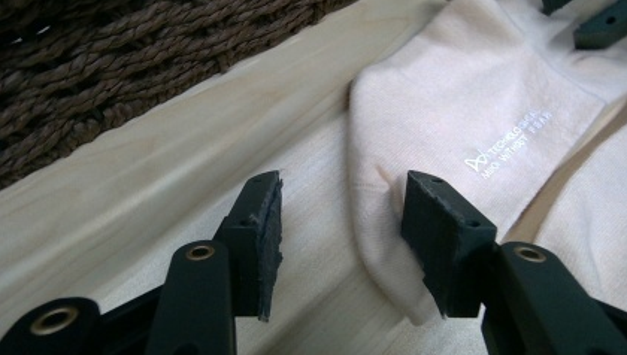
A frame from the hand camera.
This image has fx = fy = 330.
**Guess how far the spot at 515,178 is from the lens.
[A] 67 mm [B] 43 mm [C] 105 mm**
C

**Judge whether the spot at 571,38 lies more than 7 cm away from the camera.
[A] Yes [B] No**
A

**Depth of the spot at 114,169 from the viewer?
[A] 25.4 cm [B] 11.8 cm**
B

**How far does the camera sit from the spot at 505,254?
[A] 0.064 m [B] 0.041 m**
A

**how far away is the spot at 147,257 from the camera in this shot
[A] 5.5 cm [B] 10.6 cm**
B

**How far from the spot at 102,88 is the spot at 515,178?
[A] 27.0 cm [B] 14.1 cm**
B

